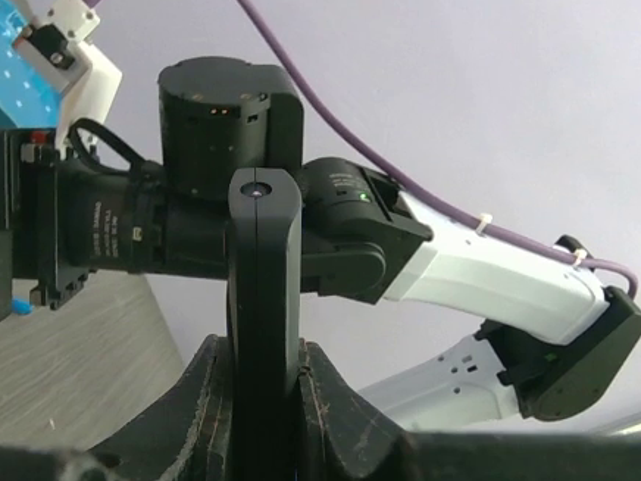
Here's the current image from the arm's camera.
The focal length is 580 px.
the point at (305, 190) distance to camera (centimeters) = 33
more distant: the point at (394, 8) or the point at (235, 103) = point at (394, 8)
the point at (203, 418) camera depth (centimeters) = 9
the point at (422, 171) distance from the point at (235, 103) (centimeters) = 57
